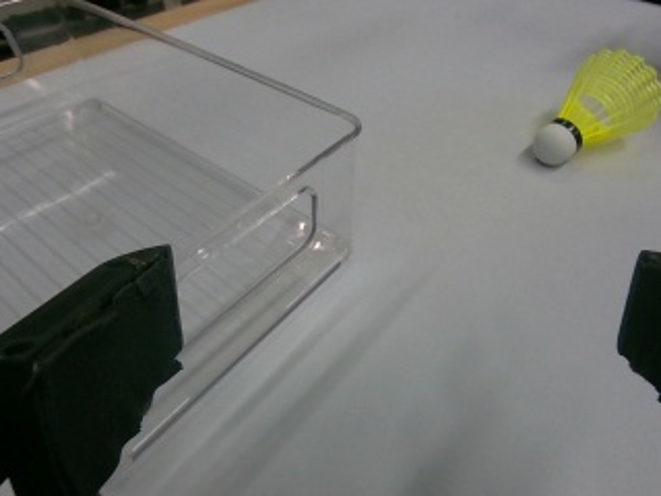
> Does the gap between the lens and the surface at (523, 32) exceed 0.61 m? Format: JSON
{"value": false}
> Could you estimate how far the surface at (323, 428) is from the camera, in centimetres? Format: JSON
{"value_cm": 18}
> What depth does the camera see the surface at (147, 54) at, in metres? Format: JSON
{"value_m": 0.27}
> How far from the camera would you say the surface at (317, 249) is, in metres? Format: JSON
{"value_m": 0.24}
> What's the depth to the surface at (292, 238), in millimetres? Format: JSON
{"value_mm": 251}
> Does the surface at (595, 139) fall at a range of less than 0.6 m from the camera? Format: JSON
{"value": true}
